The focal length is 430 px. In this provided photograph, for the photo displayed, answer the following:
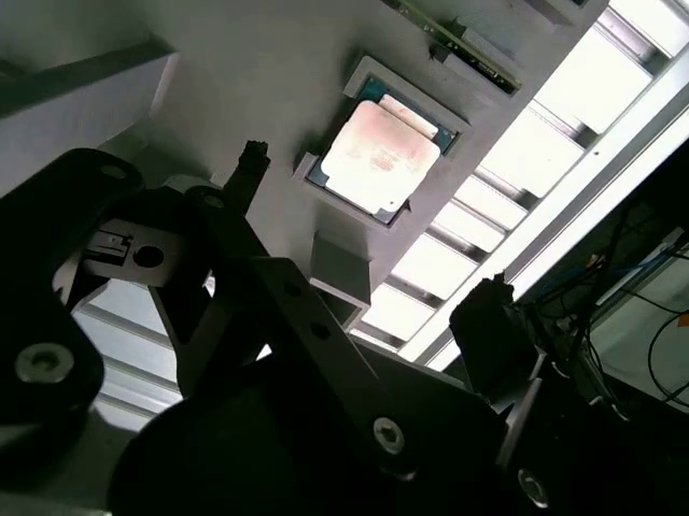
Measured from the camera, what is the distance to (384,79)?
0.174 m

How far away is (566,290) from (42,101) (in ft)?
4.219

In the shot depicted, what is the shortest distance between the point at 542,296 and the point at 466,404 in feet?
4.084

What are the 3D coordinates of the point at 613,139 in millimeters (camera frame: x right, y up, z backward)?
(131, 57, -205)

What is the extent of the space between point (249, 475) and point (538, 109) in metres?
0.201

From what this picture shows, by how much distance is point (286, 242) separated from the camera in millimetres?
232

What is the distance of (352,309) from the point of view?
0.210 metres

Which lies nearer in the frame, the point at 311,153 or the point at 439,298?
the point at 311,153

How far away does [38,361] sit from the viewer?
0.055 meters

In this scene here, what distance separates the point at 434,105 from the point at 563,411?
0.433 ft

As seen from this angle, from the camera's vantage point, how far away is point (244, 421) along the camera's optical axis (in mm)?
64

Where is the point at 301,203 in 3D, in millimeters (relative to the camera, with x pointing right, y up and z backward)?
(-21, 27, -219)

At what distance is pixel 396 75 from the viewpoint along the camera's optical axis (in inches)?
6.87

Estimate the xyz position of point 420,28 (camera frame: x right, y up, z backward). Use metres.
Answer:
(0.032, 0.093, -0.174)

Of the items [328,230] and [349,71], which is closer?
[349,71]

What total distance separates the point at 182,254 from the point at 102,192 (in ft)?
0.071

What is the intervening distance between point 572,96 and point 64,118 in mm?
202

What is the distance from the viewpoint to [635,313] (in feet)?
3.770

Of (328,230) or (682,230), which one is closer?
(328,230)

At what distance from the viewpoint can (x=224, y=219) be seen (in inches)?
4.01

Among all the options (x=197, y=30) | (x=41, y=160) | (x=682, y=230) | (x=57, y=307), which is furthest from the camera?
(x=682, y=230)

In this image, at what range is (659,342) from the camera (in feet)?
3.957

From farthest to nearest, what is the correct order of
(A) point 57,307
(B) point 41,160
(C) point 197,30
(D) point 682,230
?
(D) point 682,230, (C) point 197,30, (B) point 41,160, (A) point 57,307
